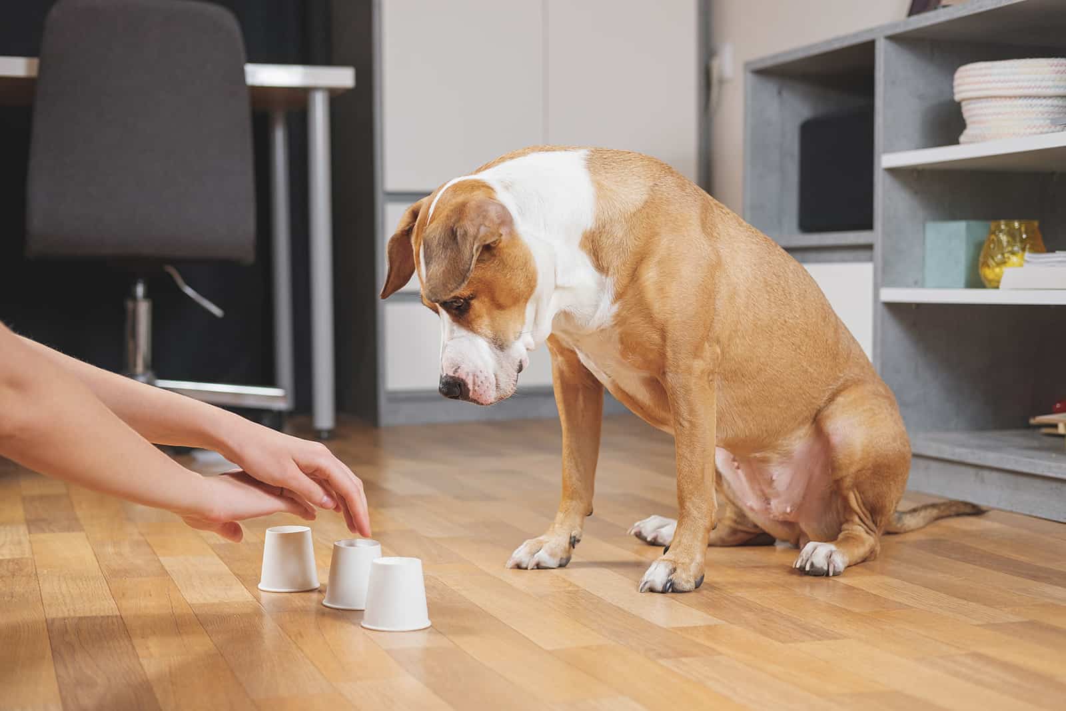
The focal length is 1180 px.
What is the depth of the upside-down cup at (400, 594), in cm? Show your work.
Edge pixels: (396, 556), (396, 632)
Actual size ~ 9.2 cm
Size in the image = 632 - 556 = 76 px
Distance from the camera = focal length * actual size / size in the image = 1180 * 9.2 / 76 = 142.8 cm
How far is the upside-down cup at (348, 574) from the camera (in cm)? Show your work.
Edge pixels: (359, 538), (345, 610)
Actual size ~ 9.6 cm
Size in the image = sqrt((359 - 345)**2 + (610 - 538)**2) = 73 px
Distance from the camera = focal length * actual size / size in the image = 1180 * 9.6 / 73 = 155.2 cm
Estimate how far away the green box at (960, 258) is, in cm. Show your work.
Edge pixels: (956, 220), (956, 288)
Actual size ~ 16.1 cm
Size in the image = 288 - 220 = 68 px
Distance from the camera = focal length * actual size / size in the image = 1180 * 16.1 / 68 = 279.4 cm
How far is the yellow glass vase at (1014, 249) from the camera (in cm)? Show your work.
Edge pixels: (998, 220), (998, 288)
Actual size ~ 14.9 cm
Size in the image = 288 - 220 = 68 px
Distance from the camera = focal length * actual size / size in the image = 1180 * 14.9 / 68 = 258.6 cm
